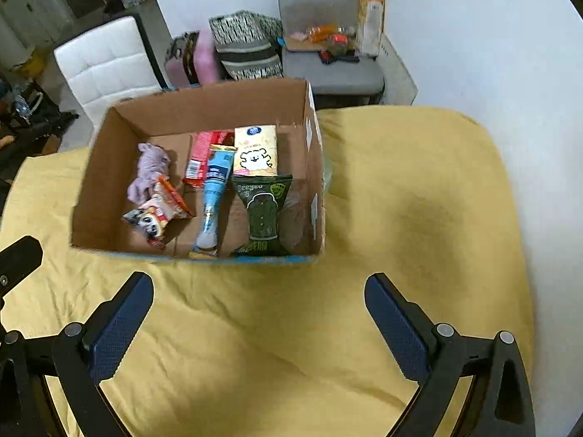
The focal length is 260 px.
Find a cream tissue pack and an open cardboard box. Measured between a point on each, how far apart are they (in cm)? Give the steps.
Cream tissue pack: pixel (256, 155), depth ≈ 36.4 cm
Open cardboard box: pixel (94, 168), depth ≈ 34.8 cm
Offset in the image plane ≈ 25.9 cm
Depth offset = 36.4 - 34.8 = 1.6 cm
Distance = √(offset in the image plane² + depth offset²) = √(25.9² + 1.6²) = 25.9 cm
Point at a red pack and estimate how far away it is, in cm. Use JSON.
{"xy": [201, 161], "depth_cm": 40.2}
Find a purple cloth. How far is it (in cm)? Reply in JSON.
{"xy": [149, 170], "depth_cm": 38.2}
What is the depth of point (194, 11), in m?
0.969
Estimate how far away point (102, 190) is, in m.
0.368
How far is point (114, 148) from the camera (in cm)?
39.8
